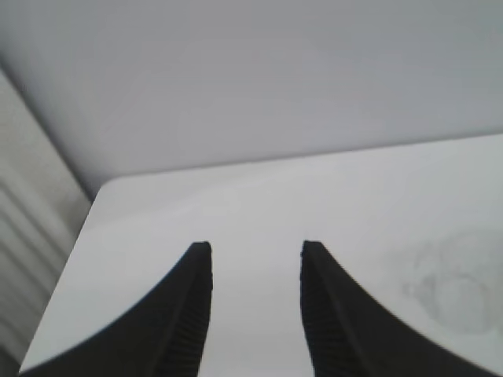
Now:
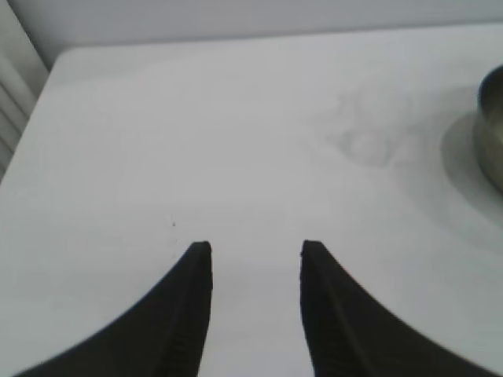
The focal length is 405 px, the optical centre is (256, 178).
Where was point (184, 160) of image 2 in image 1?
[230, 318]
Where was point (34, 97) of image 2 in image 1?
[74, 235]
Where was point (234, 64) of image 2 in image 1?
[282, 188]
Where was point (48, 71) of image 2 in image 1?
[90, 202]
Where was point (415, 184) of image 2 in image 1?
out of view
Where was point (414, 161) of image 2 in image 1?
out of view
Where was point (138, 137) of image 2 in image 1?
hidden
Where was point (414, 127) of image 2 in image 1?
out of view
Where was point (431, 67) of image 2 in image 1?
out of view
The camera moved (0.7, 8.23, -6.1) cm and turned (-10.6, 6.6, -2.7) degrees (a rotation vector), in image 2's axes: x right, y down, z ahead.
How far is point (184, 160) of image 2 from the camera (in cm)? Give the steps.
Same point in image 1: (230, 318)
Lens distortion: small
Without the rotation = (230, 318) rotated by (10.6, -6.6, 2.7) degrees = (180, 237)
Parallax in y = 237 − 160 = 77 px
Pixels from centre = 237 − 178 = 59 px
Depth = (focal length × move down − pixels from centre × move ahead) / parallax = (405 × 8.23 − 59 × (-6.1)) / 77 = (3333.15 − (-359.9)) / 77 = 3693.05 / 77 = 48.0 cm
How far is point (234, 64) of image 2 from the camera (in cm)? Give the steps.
Same point in image 1: (282, 188)
Lens distortion: small
Without the rotation = (282, 188) rotated by (10.6, -6.6, 2.7) degrees = (236, 113)
Parallax in y = 113 − 64 = 49 px
Pixels from centre = 113 − 178 = -65 px
Depth = (focal length × move down − pixels from centre × move ahead) / parallax = (405 × 8.23 − (-65) × (-6.1)) / 49 = (3333.15 − 396.5) / 49 = 2936.65 / 49 = 59.9 cm
